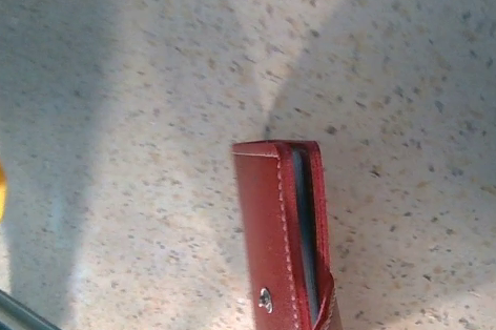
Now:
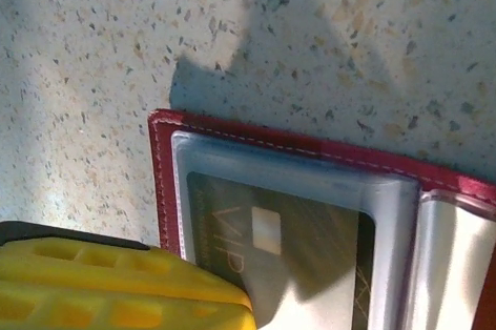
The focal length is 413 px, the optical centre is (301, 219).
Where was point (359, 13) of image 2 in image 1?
[358, 40]
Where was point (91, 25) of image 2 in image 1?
[176, 48]
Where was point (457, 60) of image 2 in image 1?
[409, 64]
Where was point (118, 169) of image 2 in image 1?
[179, 148]
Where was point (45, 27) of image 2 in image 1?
[136, 50]
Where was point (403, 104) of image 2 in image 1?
[381, 89]
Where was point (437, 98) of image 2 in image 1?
[399, 85]
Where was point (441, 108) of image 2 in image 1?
[402, 91]
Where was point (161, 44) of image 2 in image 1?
[229, 59]
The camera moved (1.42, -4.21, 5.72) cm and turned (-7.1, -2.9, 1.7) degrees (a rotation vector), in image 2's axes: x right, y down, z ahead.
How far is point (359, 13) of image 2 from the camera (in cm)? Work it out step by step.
Same point in image 1: (358, 40)
Lens distortion: small
With the camera's turn undone = (358, 40) rotated by (7.1, 2.9, -1.7) degrees = (377, -29)
Shift in y = -29 - 13 = -42 px
Pixels from centre = -29 - 219 = -248 px
Depth = (focal length * move down - pixels from centre * move ahead) / shift = (413 * (-4.21) - (-248) * 5.72) / (-42) = (-1738.73 - (-1418.56)) / (-42) = -320.17 / (-42) = 7.6 cm
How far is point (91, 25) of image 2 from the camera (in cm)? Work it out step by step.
Same point in image 1: (176, 48)
Lens distortion: small
With the camera's turn undone = (176, 48) rotated by (7.1, 2.9, -1.7) degrees = (186, -9)
Shift in x = 186 - 91 = 95 px
Pixels from centre = 186 - 301 = -115 px
Depth = (focal length * move right - pixels from centre * move ahead) / shift = (413 * 1.42 - (-115) * 5.72) / 95 = (586.46 - (-657.8)) / 95 = 1244.26 / 95 = 13.1 cm
